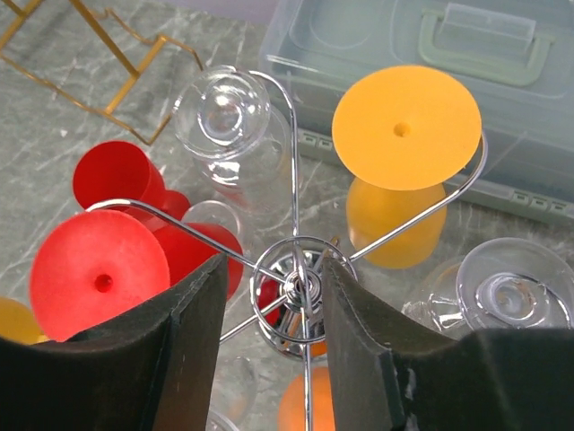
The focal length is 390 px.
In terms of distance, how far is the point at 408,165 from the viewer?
0.197 metres

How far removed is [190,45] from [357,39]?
0.364 metres

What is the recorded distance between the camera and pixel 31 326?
1.383ft

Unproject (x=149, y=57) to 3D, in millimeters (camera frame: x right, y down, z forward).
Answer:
(-205, -235, 574)

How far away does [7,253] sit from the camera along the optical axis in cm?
56.6

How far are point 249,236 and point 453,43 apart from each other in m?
0.336

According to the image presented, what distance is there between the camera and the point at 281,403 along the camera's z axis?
0.478 m

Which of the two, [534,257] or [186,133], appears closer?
[534,257]

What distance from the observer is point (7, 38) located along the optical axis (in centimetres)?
65.9

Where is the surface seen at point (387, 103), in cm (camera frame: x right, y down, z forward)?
(5.4, -6.0, 21.0)

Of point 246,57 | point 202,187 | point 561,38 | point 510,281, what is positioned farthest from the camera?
point 246,57

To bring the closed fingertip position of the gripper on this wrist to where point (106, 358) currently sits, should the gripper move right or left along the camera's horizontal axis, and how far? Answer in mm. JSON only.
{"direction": "left", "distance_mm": 19}

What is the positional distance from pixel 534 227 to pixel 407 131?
42.1 centimetres

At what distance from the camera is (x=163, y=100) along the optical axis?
610 millimetres

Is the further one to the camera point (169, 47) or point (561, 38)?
point (169, 47)

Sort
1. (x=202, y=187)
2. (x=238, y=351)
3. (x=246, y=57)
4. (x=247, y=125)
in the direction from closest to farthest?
1. (x=247, y=125)
2. (x=238, y=351)
3. (x=202, y=187)
4. (x=246, y=57)

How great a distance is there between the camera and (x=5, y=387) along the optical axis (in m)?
0.036

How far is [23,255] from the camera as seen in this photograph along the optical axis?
563 millimetres

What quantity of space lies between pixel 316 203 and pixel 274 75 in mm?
209

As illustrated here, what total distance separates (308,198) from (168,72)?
31.1 cm

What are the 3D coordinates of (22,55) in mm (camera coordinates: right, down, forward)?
(-448, -271, 651)

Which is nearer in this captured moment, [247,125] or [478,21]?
[247,125]

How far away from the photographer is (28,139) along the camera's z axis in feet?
2.002

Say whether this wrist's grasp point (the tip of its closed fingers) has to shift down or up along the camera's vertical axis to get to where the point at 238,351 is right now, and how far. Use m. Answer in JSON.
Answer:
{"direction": "down", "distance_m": 0.160}

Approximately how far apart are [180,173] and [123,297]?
40.1cm

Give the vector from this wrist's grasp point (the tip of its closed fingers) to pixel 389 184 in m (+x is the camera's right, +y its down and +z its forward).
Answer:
(0.058, -0.034, 0.049)

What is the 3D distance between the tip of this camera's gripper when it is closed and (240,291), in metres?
0.392
